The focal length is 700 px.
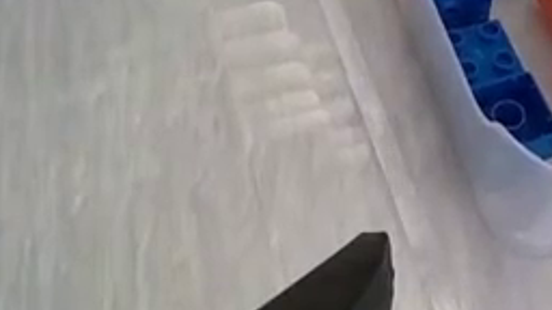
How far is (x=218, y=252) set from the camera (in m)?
0.28

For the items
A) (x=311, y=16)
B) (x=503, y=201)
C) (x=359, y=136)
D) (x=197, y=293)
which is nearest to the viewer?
(x=503, y=201)

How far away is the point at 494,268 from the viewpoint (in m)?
0.26

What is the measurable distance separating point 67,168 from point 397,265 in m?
0.14

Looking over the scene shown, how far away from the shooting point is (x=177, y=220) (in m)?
0.29

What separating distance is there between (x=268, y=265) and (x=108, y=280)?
58 mm

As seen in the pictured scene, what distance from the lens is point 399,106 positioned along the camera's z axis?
300 mm

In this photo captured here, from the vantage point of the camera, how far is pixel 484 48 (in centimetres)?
28.0

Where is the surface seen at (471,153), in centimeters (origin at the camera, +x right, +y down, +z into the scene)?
(7.4, 0.0, 25.9)

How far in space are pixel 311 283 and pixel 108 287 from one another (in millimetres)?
203

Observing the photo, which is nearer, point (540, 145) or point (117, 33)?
point (540, 145)

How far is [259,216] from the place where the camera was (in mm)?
283

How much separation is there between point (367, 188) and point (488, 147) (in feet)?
0.23

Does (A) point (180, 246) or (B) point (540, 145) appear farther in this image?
(A) point (180, 246)

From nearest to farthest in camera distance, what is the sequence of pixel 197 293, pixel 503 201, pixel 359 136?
pixel 503 201 < pixel 197 293 < pixel 359 136

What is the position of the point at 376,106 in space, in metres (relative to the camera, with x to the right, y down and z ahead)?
(0.044, -0.021, 0.301)

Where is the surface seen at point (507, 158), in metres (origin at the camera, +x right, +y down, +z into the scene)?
(0.071, 0.001, 0.206)

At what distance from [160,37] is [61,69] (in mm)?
44

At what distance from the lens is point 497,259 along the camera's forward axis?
0.851 feet

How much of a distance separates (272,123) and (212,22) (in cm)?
6.4

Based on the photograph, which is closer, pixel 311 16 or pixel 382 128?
pixel 382 128

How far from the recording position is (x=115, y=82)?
1.065ft

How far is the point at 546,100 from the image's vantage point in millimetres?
263
